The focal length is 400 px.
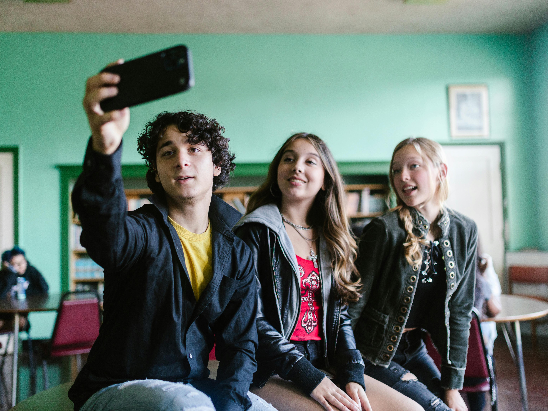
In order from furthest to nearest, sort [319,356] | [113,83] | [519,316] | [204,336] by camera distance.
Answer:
[519,316]
[319,356]
[204,336]
[113,83]

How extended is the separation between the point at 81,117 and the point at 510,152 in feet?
18.0

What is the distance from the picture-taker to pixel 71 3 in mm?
4358

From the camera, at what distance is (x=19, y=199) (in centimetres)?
485

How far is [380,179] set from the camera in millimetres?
5396

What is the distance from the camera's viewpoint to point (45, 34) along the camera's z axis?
16.4 feet

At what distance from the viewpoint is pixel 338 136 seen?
17.0ft

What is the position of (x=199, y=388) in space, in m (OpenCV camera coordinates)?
(-0.21, 0.52, 1.14)

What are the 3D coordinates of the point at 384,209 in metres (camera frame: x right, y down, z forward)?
(1.46, 0.06, 5.37)

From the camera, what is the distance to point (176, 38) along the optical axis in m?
5.12

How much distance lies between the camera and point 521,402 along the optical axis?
276 cm

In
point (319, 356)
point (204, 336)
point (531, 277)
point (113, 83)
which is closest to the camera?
point (113, 83)

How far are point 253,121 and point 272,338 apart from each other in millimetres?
4039

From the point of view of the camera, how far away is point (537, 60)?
5261mm

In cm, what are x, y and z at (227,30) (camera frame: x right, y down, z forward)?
(-59, -221, 509)

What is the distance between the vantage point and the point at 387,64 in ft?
17.4

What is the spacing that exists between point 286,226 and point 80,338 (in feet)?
7.31

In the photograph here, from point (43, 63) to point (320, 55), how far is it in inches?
137

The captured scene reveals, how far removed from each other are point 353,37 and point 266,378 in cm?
493

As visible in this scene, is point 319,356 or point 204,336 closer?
point 204,336

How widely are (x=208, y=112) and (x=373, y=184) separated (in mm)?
2330

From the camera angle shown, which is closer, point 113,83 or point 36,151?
point 113,83

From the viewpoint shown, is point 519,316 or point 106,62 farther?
point 106,62
